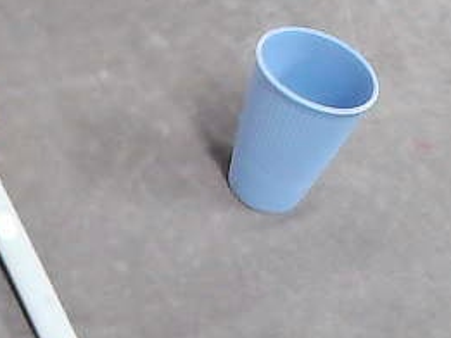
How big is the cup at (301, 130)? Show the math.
Physical size ≈ 12.2 cm
Opposite edges: (282, 211), (326, 33)
Apparent size = √((326 - 282)² + (211 - 33)²) = 183 px
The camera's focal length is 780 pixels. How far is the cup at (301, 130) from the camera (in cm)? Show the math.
Depth = focal length × physical size / apparent size = 780 × 12.2 / 183 = 52.0 cm
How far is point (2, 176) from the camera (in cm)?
51.5
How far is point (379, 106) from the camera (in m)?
0.680
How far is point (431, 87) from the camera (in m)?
0.719
